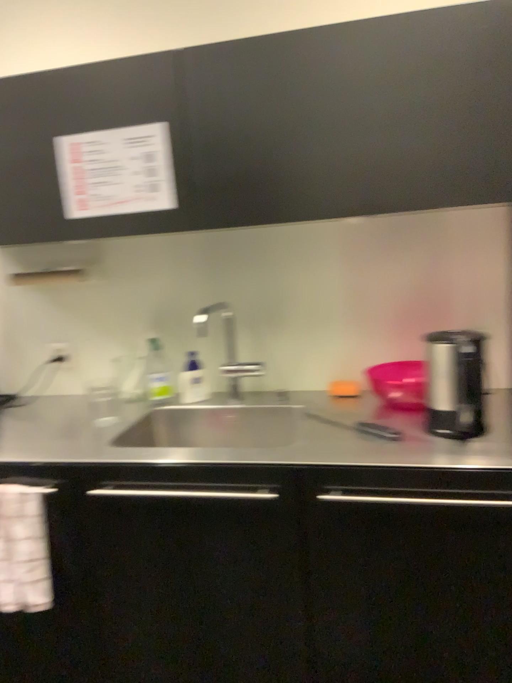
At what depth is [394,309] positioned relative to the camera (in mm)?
1790

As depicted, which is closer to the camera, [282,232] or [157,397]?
[282,232]

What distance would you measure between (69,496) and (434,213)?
4.21 ft

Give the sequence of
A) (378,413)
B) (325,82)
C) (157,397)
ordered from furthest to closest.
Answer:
(157,397), (378,413), (325,82)

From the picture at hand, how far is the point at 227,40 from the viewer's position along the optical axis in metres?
1.63

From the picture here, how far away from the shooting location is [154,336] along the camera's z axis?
1953 mm

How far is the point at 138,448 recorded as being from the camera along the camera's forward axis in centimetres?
147

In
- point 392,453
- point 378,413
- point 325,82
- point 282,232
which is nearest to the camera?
point 392,453

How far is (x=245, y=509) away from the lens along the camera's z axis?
1.34m

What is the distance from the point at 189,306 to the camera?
6.28 ft

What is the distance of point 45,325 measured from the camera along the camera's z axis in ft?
6.74

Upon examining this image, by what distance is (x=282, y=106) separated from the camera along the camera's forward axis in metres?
1.40

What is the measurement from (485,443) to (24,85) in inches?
58.0

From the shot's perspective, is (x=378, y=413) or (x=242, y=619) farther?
(x=378, y=413)

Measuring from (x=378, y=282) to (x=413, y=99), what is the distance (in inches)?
23.3

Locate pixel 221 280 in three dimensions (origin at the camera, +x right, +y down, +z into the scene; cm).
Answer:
(-11, -18, 188)

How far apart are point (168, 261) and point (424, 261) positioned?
82 centimetres

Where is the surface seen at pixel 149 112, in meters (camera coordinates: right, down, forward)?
(-0.27, -0.58, 1.49)

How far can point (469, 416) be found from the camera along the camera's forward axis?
135 cm

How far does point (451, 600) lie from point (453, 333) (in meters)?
0.64

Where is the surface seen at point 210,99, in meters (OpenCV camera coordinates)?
(-0.11, -0.59, 1.44)

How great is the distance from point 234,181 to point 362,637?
1.15 metres

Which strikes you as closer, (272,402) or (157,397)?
(272,402)
